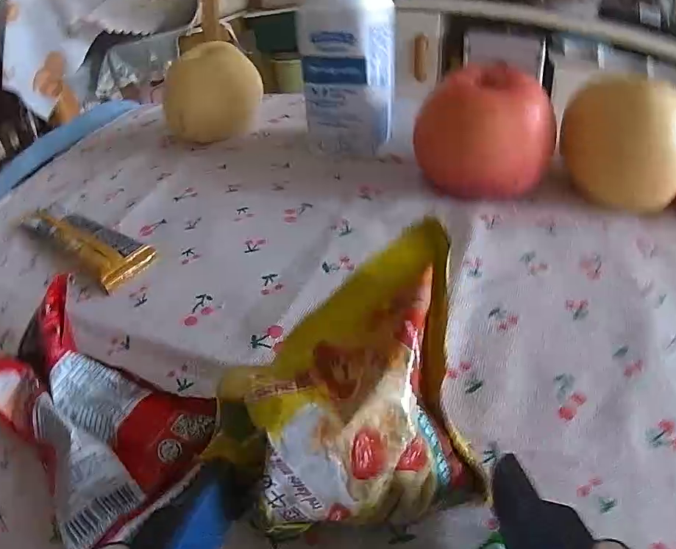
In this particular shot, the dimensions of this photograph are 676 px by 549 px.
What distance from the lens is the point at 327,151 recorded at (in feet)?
0.935

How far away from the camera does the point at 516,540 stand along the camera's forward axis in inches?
3.09

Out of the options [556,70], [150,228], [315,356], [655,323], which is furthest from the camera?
[556,70]

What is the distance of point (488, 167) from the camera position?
210 mm

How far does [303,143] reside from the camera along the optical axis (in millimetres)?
308

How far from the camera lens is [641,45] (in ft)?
2.919

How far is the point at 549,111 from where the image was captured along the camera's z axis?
0.201 meters

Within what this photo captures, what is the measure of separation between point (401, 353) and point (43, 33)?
4.657 feet

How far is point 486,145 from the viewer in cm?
20.4

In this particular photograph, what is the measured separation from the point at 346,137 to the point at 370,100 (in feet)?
0.097

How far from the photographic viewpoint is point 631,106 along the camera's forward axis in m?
0.186

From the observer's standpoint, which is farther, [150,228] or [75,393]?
[150,228]

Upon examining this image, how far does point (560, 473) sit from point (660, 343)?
78 millimetres

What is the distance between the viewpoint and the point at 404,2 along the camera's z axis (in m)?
1.063

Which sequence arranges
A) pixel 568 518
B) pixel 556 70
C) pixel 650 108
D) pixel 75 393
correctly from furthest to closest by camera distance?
pixel 556 70
pixel 650 108
pixel 75 393
pixel 568 518

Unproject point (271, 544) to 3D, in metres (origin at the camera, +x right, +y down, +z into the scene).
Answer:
(-0.020, 0.075, 0.110)

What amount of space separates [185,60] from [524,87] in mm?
238

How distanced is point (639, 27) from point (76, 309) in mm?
1357

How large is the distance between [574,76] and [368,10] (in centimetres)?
106.6

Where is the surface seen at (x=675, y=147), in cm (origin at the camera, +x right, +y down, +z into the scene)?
(16.8, -7.4, 17.9)

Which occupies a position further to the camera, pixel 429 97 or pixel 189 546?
pixel 429 97

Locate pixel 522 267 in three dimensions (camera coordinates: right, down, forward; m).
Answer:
(0.081, -0.005, 0.189)
